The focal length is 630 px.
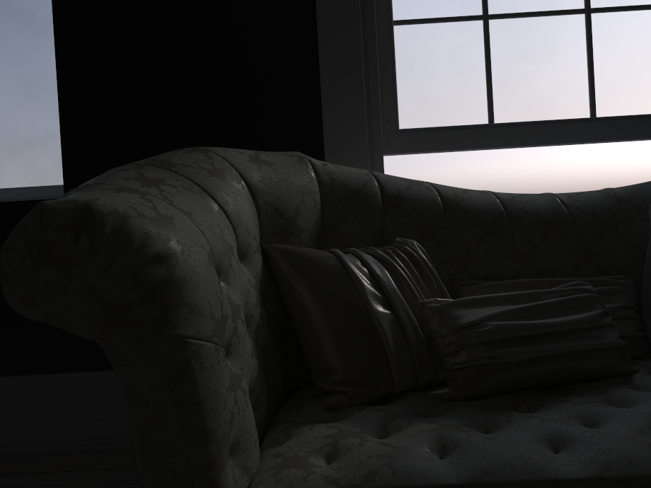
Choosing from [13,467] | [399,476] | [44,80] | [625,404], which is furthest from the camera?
[44,80]

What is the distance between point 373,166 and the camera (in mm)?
2590

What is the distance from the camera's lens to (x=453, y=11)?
8.64 ft

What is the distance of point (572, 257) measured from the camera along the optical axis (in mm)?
1958

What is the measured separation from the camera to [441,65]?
2639mm

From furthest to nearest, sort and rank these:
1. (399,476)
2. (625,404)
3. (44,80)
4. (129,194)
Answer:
(44,80) > (625,404) > (129,194) > (399,476)

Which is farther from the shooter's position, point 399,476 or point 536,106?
point 536,106

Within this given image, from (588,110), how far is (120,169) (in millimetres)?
2006

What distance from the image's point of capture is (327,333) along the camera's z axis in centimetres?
153

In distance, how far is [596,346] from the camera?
4.92 ft

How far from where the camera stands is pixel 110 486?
2256 mm

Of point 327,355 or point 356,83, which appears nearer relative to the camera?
point 327,355

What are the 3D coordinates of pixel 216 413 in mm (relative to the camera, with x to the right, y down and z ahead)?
(-187, 290, 1076)

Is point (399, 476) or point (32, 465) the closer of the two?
point (399, 476)

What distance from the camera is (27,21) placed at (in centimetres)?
307

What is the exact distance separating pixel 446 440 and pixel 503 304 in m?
0.49

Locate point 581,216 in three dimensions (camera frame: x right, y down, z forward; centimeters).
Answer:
(83, -9, 202)

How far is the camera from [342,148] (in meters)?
2.55

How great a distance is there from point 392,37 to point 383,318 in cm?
151

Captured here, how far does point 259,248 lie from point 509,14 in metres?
1.68

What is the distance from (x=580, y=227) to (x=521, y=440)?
1.04 metres

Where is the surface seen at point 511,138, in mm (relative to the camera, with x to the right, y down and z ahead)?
(775, -442, 2605)

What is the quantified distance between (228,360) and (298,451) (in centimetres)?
22
